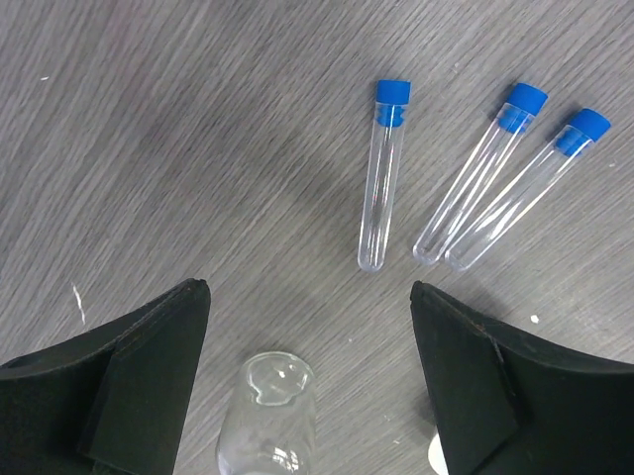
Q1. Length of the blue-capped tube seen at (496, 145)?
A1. approximately 87 mm

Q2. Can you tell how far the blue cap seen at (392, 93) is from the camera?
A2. approximately 148 mm

